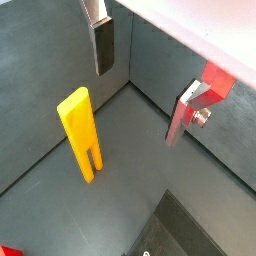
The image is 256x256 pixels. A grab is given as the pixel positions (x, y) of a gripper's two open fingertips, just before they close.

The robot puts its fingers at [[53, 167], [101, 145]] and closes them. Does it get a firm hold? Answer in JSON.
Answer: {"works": false, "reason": "misses"}

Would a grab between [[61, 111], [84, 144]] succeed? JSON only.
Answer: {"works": true}

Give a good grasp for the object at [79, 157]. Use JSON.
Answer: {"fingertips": [[54, 121], [105, 120]]}

